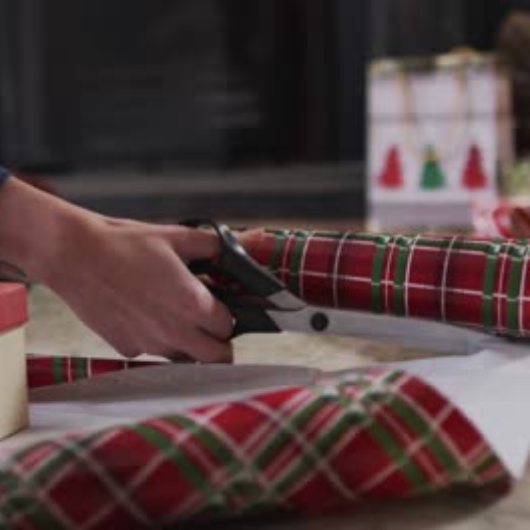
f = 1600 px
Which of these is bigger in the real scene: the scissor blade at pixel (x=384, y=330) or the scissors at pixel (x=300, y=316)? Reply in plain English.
the scissors
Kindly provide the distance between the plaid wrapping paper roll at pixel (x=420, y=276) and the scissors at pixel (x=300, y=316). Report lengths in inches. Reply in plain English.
The distance is about 3.2 inches.
